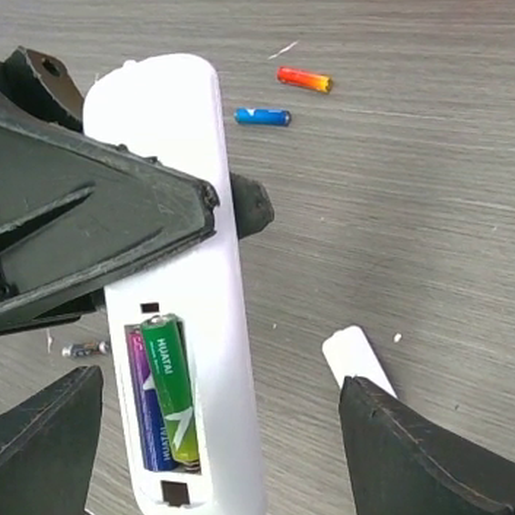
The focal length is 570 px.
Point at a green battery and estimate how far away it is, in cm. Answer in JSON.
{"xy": [174, 382], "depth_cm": 16.1}
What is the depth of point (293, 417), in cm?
35.6
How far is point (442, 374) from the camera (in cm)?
32.2
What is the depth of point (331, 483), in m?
0.34
